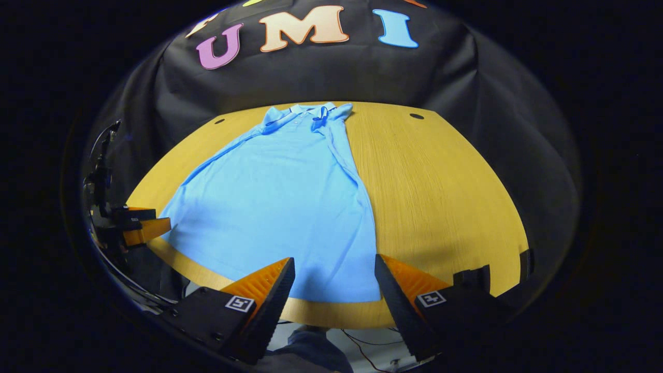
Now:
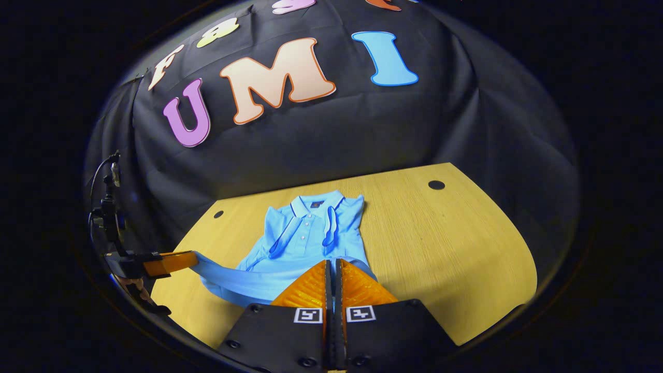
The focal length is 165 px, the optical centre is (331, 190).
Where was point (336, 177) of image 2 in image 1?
[332, 99]
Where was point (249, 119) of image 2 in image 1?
[274, 49]
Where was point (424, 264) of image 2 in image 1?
[393, 147]
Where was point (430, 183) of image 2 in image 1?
[411, 114]
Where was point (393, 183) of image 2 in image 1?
[379, 110]
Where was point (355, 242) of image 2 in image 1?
[339, 125]
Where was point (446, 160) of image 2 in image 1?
[432, 109]
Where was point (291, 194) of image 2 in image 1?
[291, 105]
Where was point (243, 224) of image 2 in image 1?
[243, 124]
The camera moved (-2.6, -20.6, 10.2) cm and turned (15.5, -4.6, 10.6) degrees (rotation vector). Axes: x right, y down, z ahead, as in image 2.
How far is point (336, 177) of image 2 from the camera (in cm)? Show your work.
Same point in image 1: (332, 99)
Lens distortion: too large to triangulate
Estimated depth ≈ 62.0 cm
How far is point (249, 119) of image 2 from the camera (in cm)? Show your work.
Same point in image 1: (274, 49)
Lens distortion: too large to triangulate
Estimated depth ≈ 45.5 cm
